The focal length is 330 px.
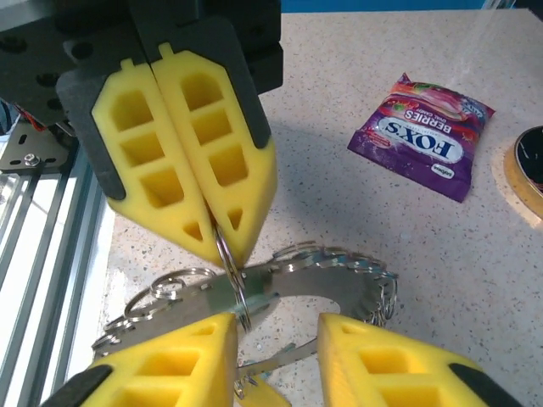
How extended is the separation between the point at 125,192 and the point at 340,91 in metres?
0.42

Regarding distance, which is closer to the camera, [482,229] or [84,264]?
[84,264]

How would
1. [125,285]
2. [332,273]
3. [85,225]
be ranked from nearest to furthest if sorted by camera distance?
1. [332,273]
2. [125,285]
3. [85,225]

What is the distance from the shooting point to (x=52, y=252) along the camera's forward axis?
0.30 m

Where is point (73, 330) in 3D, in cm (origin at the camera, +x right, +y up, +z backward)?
(-16.0, -9.9, -26.3)

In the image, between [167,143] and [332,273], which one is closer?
[167,143]

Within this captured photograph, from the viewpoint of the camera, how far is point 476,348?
0.877 feet

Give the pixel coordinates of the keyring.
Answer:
[356, 284]

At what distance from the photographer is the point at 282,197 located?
0.35 metres

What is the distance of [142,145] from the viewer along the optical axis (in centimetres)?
9.5

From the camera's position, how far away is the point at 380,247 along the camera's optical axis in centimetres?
31.8

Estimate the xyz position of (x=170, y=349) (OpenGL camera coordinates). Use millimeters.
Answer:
(-22, -31, -71)

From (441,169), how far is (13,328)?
423 mm

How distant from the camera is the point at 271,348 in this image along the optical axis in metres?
0.26

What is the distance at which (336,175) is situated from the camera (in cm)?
36.7

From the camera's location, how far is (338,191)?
35.5 centimetres

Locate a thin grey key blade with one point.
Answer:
(300, 353)

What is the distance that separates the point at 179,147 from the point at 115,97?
0.02m

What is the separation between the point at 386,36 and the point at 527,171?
1.064 feet
